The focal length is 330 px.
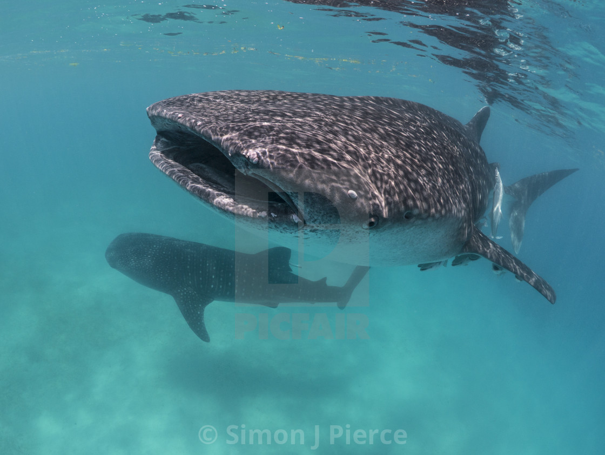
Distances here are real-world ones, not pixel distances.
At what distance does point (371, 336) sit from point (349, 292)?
17.8 ft

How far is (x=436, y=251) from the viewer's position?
10.4 ft

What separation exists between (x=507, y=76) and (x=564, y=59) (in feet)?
11.9

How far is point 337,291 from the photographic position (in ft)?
26.9

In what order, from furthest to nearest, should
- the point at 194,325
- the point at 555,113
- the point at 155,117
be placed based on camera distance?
the point at 555,113 → the point at 194,325 → the point at 155,117

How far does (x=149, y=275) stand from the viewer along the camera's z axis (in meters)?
7.81

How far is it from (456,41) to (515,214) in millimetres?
8167

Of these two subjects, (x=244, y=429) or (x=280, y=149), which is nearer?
(x=280, y=149)

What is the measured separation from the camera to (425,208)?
92.7 inches

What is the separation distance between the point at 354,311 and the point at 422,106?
1046 cm

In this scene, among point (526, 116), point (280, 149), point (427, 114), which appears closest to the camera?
point (280, 149)

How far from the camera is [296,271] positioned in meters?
12.2

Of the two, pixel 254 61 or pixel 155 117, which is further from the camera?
pixel 254 61

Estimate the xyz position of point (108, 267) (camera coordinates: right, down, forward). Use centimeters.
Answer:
(-860, 177, 1462)

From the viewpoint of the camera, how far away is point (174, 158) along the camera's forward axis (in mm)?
2402

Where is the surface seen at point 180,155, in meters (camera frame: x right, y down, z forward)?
(-0.91, -0.54, 2.46)

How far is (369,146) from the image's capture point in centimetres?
225

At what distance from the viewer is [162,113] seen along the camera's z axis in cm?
223

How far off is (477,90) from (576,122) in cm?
600

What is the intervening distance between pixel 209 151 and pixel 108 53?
34.9m

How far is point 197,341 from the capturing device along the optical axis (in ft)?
35.0

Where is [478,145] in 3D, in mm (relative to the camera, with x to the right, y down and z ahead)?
(2606, -1217, 4883)

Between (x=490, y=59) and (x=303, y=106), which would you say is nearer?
(x=303, y=106)
